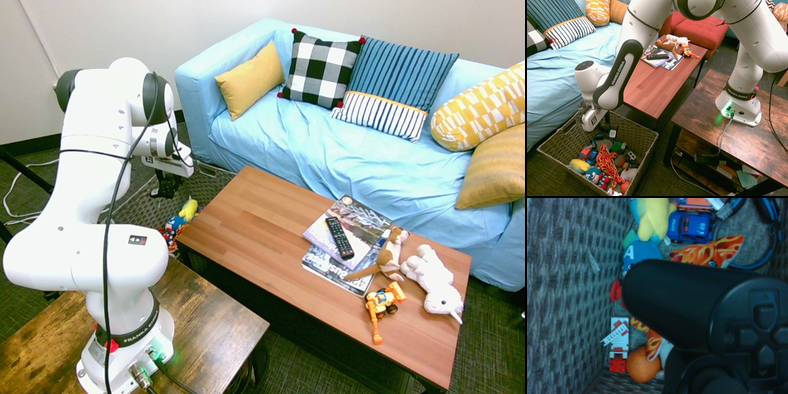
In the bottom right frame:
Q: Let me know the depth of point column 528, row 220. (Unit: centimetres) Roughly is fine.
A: Somewhere near 14cm.
